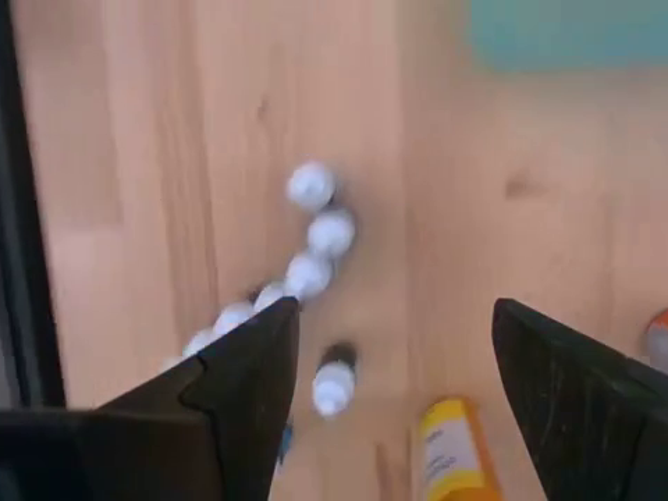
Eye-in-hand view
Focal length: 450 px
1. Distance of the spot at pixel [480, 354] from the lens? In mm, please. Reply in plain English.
It's roughly 213 mm from the lens.
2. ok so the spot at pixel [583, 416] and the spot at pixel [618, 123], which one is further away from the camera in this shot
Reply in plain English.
The spot at pixel [618, 123], it's more distant.
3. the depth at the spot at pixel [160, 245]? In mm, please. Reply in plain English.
230 mm from the camera.
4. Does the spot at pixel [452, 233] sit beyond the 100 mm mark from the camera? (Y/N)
Y
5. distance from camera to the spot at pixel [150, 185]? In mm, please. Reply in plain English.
Somewhere near 226 mm.
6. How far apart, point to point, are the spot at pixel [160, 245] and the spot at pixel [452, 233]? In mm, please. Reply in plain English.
Just about 143 mm.
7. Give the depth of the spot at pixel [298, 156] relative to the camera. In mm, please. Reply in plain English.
It's about 212 mm away.
